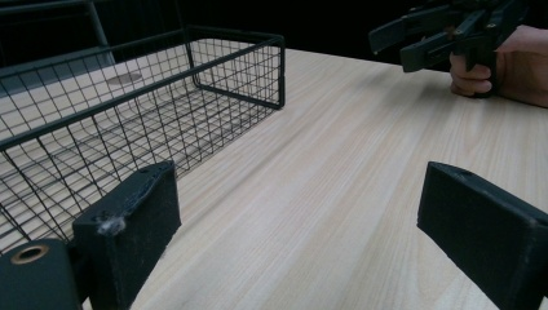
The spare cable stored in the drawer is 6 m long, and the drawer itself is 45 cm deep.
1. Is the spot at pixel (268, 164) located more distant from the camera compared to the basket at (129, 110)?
nope
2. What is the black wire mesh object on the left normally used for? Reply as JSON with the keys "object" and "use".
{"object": "wire basket", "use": "holding or storing items"}
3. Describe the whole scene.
A black wire basket sits on the left side of a pale wood-grain table, with dark gripper jaws in the foreground. At the upper right, a hand is next to another dark gripper-like device. The background is mostly dark.
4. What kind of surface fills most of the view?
A light wood-grain tabletop
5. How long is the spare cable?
6 m
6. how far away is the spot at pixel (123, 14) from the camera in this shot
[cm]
211.8 centimeters
